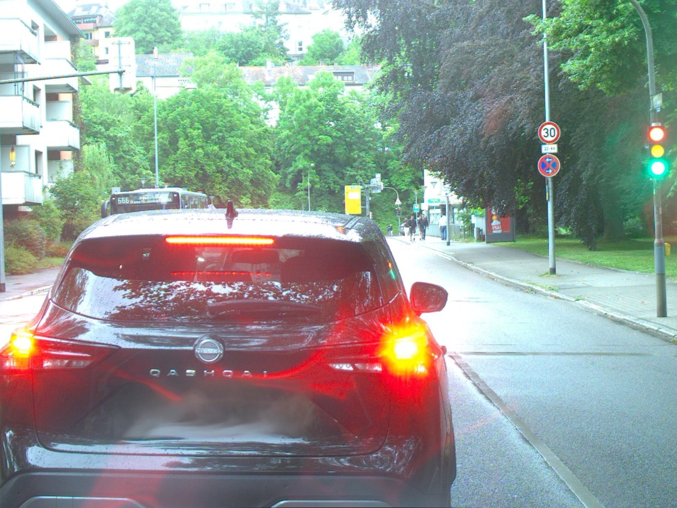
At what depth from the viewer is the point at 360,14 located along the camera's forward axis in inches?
2510

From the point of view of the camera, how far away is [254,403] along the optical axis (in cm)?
512

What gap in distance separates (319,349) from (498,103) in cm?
5030

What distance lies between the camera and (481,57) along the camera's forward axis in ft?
161

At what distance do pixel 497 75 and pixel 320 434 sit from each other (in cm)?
5384

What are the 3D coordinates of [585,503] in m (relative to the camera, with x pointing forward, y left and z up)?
(8.26, -1.41, -1.41)

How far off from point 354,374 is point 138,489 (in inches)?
34.6

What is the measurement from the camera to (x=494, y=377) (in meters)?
15.0

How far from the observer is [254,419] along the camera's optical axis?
512cm

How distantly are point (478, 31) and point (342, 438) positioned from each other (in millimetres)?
53106

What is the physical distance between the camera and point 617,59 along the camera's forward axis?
3164 centimetres

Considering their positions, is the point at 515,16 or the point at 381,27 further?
the point at 381,27

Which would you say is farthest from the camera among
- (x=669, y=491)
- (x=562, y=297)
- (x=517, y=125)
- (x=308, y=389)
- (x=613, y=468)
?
(x=517, y=125)

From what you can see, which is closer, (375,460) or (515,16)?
(375,460)

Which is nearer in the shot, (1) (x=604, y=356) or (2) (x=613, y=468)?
(2) (x=613, y=468)

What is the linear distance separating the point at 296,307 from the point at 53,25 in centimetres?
6104

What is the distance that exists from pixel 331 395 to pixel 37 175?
4905 cm

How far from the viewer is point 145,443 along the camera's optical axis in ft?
16.8

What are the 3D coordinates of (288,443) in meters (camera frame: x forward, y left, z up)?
(5.11, 0.18, -0.66)

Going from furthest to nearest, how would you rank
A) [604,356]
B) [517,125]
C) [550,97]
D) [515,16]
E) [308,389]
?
1. [515,16]
2. [517,125]
3. [550,97]
4. [604,356]
5. [308,389]

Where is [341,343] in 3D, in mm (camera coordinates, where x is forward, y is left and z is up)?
(5171, -9, -317)

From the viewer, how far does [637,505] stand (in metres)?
8.24

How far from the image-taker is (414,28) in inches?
2612
